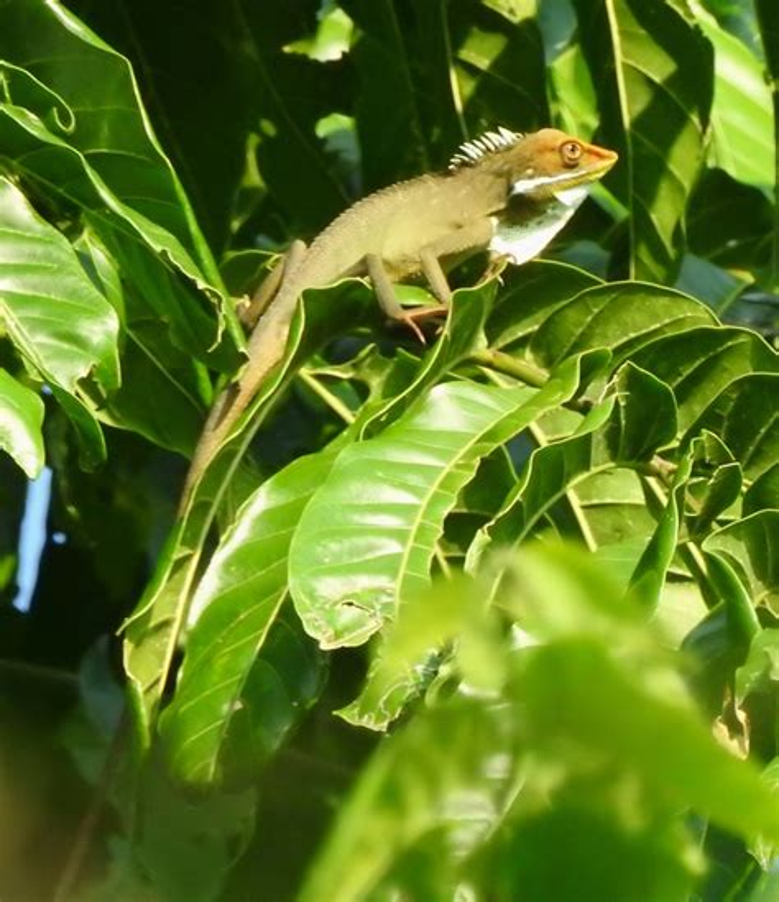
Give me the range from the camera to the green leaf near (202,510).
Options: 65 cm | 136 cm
65 cm

